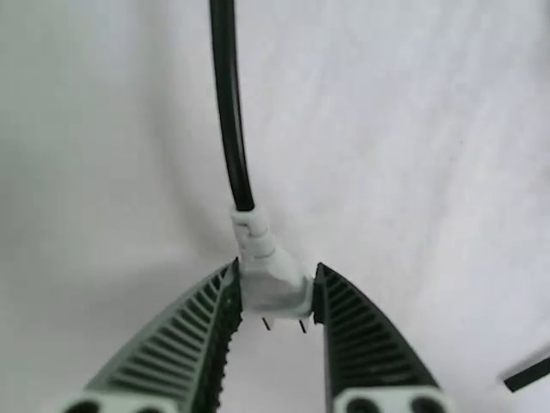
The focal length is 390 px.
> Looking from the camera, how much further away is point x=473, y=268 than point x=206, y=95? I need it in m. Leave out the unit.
0.027
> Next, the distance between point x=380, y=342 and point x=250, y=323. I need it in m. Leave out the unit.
0.082
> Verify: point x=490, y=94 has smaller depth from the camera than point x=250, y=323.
Yep
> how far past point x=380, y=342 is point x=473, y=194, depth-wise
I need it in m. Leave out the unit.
0.050
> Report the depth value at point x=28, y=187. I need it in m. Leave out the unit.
0.139
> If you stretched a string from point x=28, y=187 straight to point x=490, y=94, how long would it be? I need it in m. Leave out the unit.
0.162
